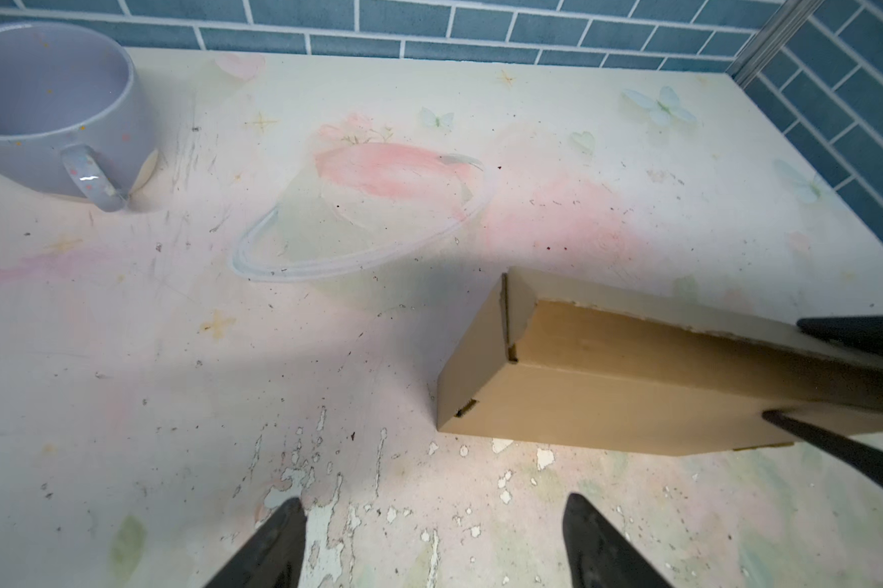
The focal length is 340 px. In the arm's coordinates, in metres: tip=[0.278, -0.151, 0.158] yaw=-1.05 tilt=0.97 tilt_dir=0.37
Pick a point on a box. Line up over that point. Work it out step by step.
Box: pixel (580, 363)
Where the gripper would land: (379, 510)
Offset right in the image ≈ 0.062 m
Offset up in the image ≈ 0.046 m
Image right, in the arm's axes = (cos(yaw), sin(yaw)) = (cos(-1.05), sin(-1.05)) = (0.498, -0.867)
Image up, in the arm's axes = (-sin(yaw), cos(yaw)) = (0.867, 0.498)
Move = offset right · image right + offset up · image up = 0.062 · (0.498, -0.867) + 0.046 · (0.867, 0.498) = (0.071, -0.031) m
Target = tip + move = (0.278, -0.151) + (0.071, -0.031) = (0.349, -0.182) m
Distance to move = √(0.071² + (-0.031)²) = 0.077 m
Lined up already (within 0.02 m)? 0.077 ≥ 0.02, so no
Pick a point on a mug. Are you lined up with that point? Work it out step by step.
Mug: pixel (57, 115)
Where the gripper would land: (379, 510)
Offset right in the image ≈ -0.288 m
Offset up in the image ≈ 0.278 m
Image right, in the arm's axes = (cos(yaw), sin(yaw)) = (cos(-1.05), sin(-1.05)) = (0.498, -0.867)
Image up, in the arm's axes = (-sin(yaw), cos(yaw)) = (0.867, 0.498)
Move = offset right · image right + offset up · image up = -0.288 · (0.498, -0.867) + 0.278 · (0.867, 0.498) = (0.098, 0.388) m
Target = tip + move = (0.278, -0.151) + (0.098, 0.388) = (0.376, 0.237) m
Distance to move = √(0.098² + 0.388²) = 0.400 m
Lined up (within 0.02 m)? 0.400 ≥ 0.02, so no
